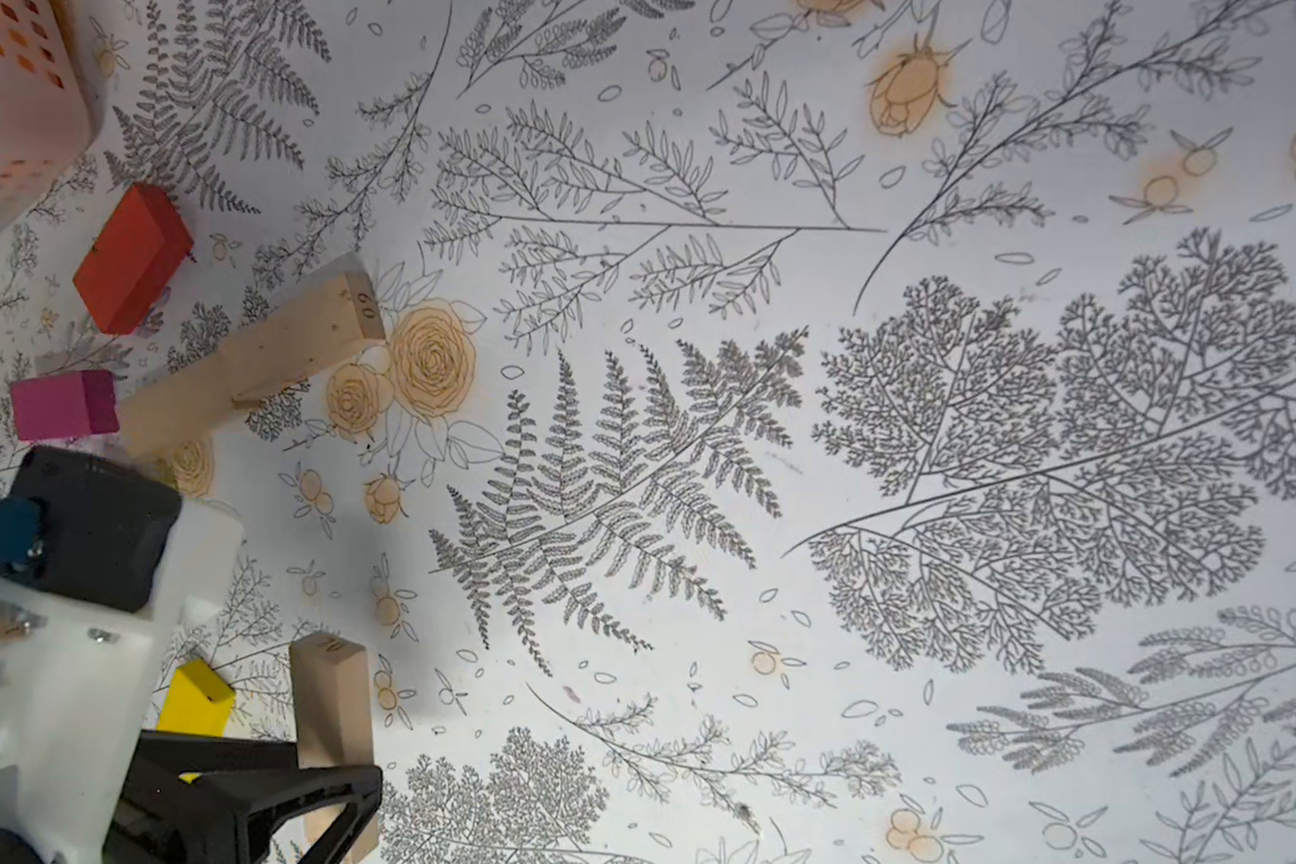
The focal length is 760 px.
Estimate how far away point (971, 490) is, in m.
0.220
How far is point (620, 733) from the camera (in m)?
0.282
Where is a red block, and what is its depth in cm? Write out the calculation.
Location: (144, 244)
Edge pixels: (91, 315), (170, 204)
Size in pixels = sqrt((170 - 91)**2 + (315 - 204)**2) = 136 px
True size ~ 6.4 cm
Distance from the camera = focal length * true size / size in pixels = 760 * 6.4 / 136 = 35.8 cm
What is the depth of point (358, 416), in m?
0.312
